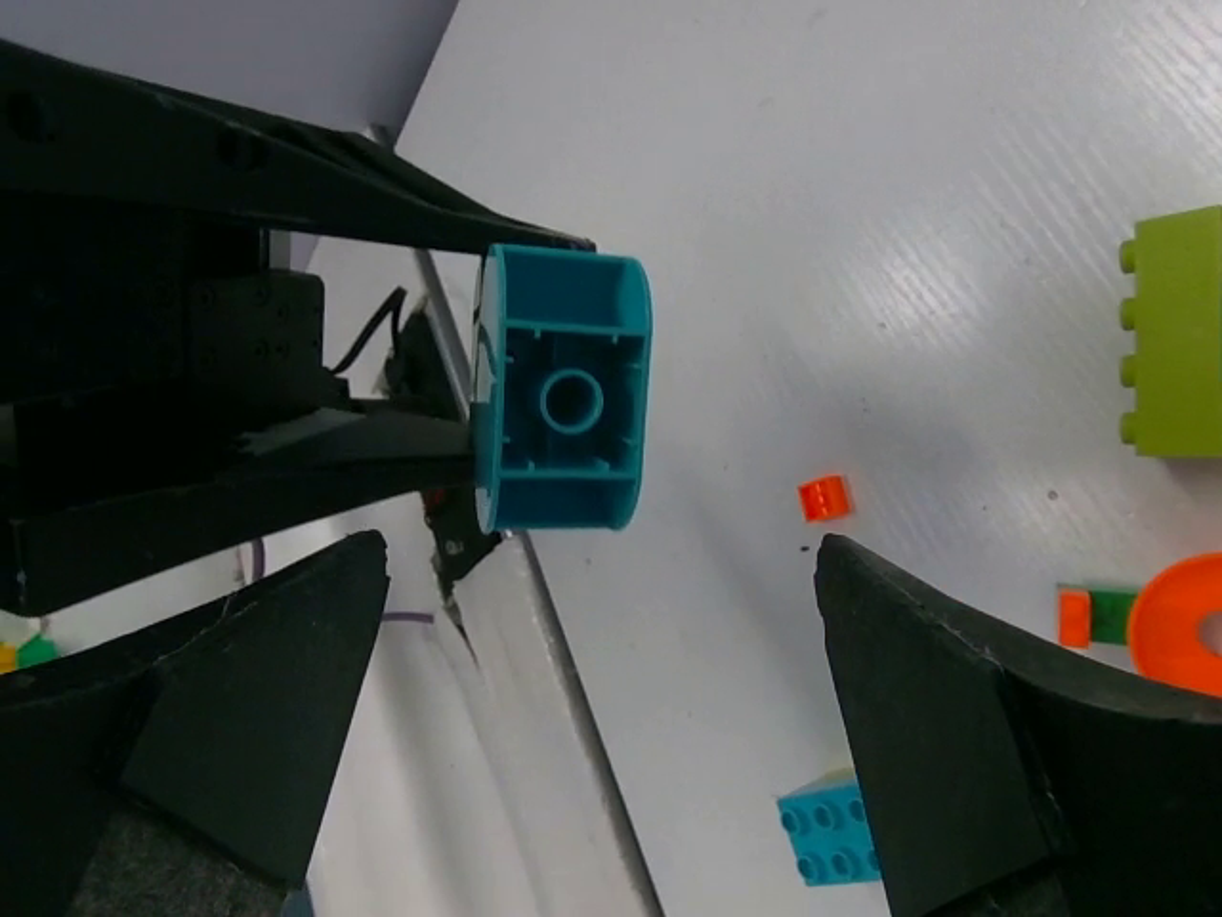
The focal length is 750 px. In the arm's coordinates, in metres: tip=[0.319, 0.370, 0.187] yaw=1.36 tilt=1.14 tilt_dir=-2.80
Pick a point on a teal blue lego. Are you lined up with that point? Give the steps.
Teal blue lego: pixel (562, 316)
Going straight down, the gripper lands at: (989, 510)
Offset right in the image: about -0.012 m
Offset up in the image: about 0.047 m
Image right, in the arm's axes = (cos(yaw), sin(yaw)) = (cos(1.36), sin(1.36)) = (0.209, 0.978)
Image up, in the arm's axes = (-sin(yaw), cos(yaw)) = (-0.978, 0.209)
Move = offset right * image right + offset up * image up = -0.012 * (0.209, 0.978) + 0.047 * (-0.978, 0.209) = (-0.048, -0.002) m
Target = tip + move = (0.319, 0.370) + (-0.048, -0.002) = (0.271, 0.368) m
Distance to move = sqrt((-0.048)^2 + (-0.002)^2) = 0.048 m
Lined up (within 0.02 m)? 0.048 >= 0.02, so no
